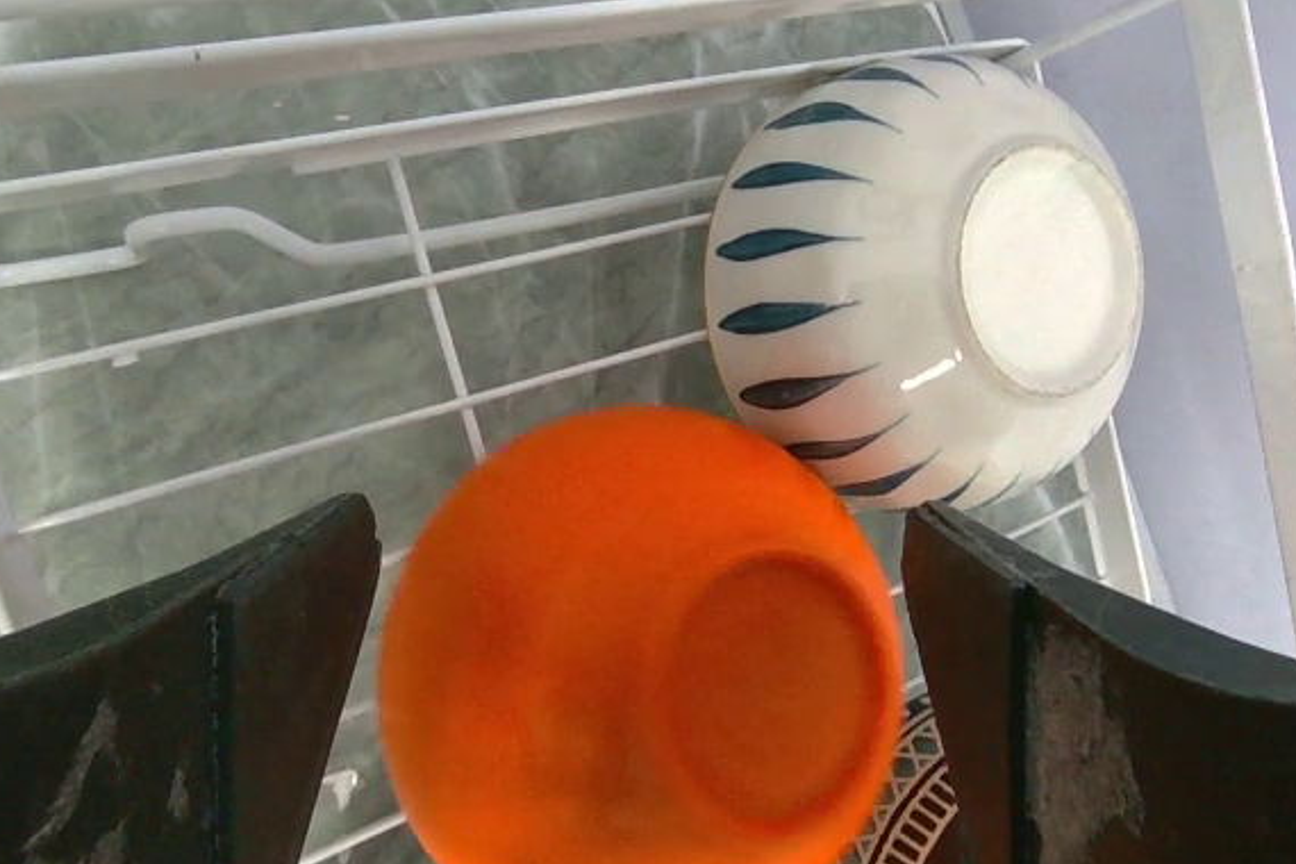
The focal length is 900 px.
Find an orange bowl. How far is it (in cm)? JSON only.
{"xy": [708, 740], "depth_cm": 12.2}
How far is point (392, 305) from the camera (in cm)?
22.6
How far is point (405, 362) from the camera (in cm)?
22.8
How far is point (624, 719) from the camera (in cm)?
12.1
